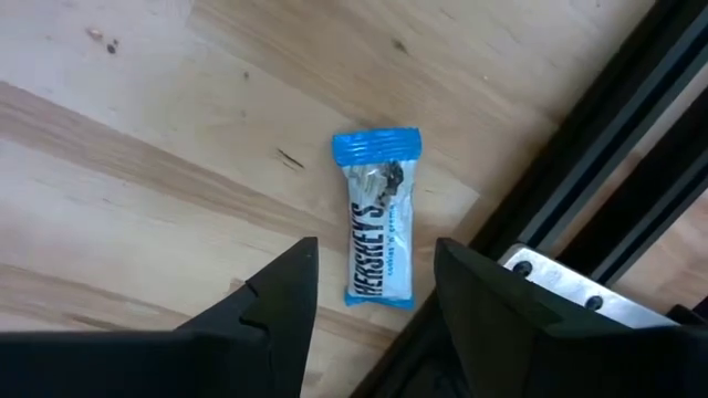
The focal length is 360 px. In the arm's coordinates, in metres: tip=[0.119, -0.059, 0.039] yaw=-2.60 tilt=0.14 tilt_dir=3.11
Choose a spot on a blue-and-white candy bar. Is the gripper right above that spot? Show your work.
Blue-and-white candy bar: pixel (381, 216)
Going straight down, the gripper lands at: (368, 204)
Gap right in the picture ≈ 0.005 m
Gap up in the picture ≈ -0.005 m
Picture right, in the arm's axes = (cos(yaw), sin(yaw)) = (cos(-2.60), sin(-2.60)) = (-0.857, -0.516)
Picture up, in the arm's axes = (-sin(yaw), cos(yaw)) = (0.516, -0.857)
Move = gap right × picture right + gap up × picture up = 0.005 × (-0.857, -0.516) + (-0.005) × (0.516, -0.857) = (-0.007, 0.002) m
Goal = tip + move = (0.119, -0.059) + (-0.007, 0.002) = (0.112, -0.057) m
Distance to move = √((-0.007)² + 0.002²) = 0.007 m
Lined up (within 0.02 m)? 0.007 < 0.02, so yes
